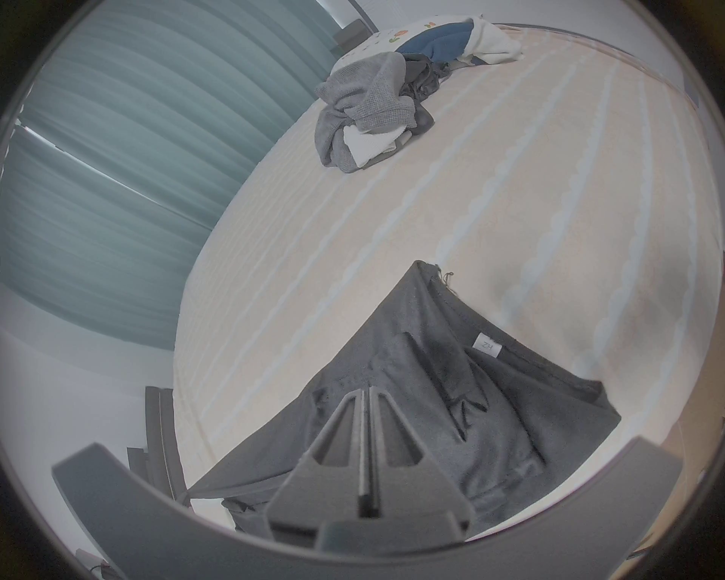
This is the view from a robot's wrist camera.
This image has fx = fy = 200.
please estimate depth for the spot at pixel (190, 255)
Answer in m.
1.283 meters
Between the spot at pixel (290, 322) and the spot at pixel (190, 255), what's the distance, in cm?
169.9 centimeters
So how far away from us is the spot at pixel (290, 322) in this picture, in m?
0.267 meters
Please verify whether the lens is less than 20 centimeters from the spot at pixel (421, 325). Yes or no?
yes
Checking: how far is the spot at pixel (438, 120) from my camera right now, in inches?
9.3 inches
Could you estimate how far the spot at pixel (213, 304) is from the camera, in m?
0.517 meters
